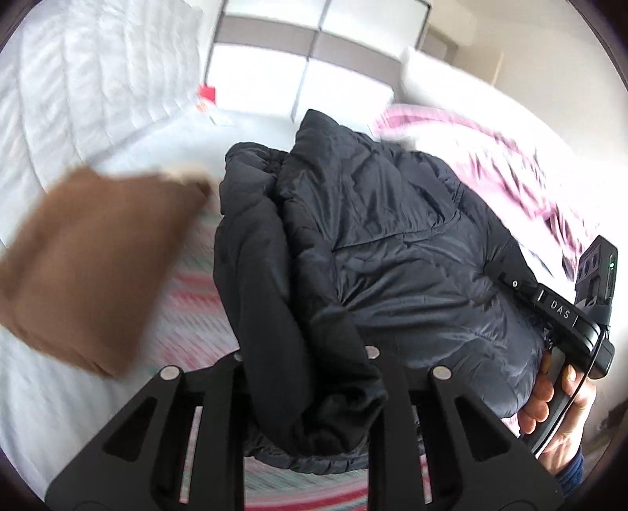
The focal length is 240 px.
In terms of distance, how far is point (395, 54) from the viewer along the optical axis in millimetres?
1541

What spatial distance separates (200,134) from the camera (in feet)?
2.700

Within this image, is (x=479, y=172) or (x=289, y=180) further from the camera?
(x=479, y=172)

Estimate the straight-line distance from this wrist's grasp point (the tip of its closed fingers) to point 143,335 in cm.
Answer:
23.2

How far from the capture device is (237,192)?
0.121 meters

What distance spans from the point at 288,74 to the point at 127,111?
163.5 cm

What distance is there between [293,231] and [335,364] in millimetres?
65

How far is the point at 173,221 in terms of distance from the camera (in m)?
0.318

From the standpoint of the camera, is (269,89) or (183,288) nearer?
(183,288)

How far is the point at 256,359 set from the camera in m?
0.072

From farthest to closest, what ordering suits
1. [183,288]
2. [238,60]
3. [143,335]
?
1. [238,60]
2. [183,288]
3. [143,335]

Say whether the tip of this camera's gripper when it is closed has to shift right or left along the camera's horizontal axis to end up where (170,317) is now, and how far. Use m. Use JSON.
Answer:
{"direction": "left", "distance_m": 0.183}

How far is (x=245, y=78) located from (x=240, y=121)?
0.917 meters

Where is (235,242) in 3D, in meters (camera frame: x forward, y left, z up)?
(0.107, 0.032, 0.003)

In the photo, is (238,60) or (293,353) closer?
(293,353)

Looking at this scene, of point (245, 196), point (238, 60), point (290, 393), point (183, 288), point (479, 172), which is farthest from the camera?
point (238, 60)

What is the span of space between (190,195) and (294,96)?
188.3 cm

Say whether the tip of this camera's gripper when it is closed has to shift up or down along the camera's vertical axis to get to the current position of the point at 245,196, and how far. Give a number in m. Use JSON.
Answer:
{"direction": "up", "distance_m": 0.062}

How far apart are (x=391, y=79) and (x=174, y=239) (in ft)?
7.438

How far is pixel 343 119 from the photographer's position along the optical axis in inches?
75.81

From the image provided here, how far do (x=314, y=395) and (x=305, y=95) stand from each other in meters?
2.205

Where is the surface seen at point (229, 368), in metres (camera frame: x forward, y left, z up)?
(0.075, 0.027, -0.042)

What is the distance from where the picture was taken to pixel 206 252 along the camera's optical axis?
386mm

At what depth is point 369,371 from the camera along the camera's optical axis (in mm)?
65

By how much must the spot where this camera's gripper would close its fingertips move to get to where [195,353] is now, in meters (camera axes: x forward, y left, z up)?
(0.136, 0.142, -0.099)

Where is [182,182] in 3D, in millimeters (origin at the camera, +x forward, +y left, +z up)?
(374, 218, 118)

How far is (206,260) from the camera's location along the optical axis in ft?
1.219
